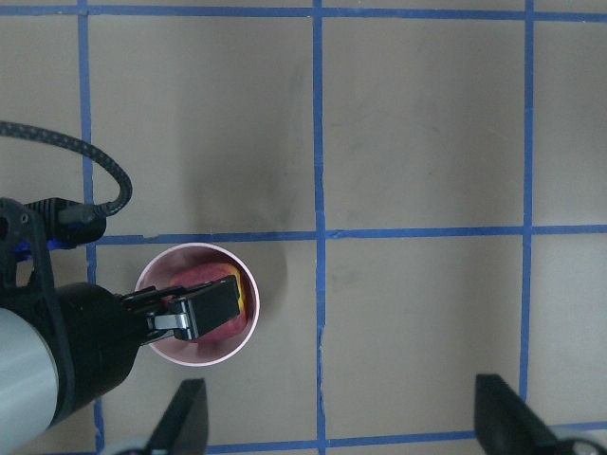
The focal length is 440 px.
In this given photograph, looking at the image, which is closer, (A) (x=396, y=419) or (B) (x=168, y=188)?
(B) (x=168, y=188)

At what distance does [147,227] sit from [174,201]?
1.60 inches

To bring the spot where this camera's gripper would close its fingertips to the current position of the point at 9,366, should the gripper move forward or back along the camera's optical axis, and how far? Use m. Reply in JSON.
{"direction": "forward", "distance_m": 0.041}

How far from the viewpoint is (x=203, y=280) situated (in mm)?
418

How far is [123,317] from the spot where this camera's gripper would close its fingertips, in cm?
16.2

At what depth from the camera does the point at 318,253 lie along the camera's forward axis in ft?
1.583

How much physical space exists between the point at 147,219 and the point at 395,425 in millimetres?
359

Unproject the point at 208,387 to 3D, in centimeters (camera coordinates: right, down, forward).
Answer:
(-10.6, 17.4, 48.3)

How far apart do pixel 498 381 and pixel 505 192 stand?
399 mm

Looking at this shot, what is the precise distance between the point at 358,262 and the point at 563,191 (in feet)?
0.813

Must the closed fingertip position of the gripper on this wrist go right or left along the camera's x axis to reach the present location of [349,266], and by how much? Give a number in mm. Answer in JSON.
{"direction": "right", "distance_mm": 37}

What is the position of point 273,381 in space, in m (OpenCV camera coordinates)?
(-0.035, 0.169, 0.489)

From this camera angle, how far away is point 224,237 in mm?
474

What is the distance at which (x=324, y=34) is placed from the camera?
467 mm

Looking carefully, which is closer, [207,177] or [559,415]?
[207,177]

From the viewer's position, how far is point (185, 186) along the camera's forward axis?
0.467 meters

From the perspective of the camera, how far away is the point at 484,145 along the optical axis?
1.600ft

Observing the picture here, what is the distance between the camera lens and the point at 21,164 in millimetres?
453

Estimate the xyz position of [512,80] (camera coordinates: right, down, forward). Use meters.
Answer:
(0.229, -0.165, 0.485)

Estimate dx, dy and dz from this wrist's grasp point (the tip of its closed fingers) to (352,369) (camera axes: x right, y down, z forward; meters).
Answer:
(0.041, 0.100, 0.333)

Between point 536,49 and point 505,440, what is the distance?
486mm

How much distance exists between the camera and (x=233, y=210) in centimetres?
47.3

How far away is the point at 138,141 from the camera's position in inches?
18.14

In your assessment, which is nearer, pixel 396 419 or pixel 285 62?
pixel 285 62

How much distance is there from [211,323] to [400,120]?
30.7cm
